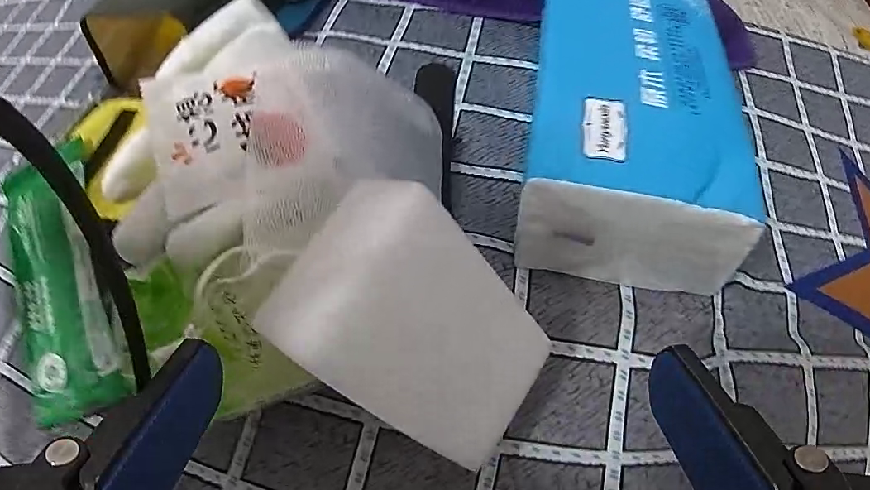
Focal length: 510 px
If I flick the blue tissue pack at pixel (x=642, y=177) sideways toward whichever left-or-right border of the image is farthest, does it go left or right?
left
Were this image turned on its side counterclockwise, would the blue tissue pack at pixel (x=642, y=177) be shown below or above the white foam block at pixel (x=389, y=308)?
above
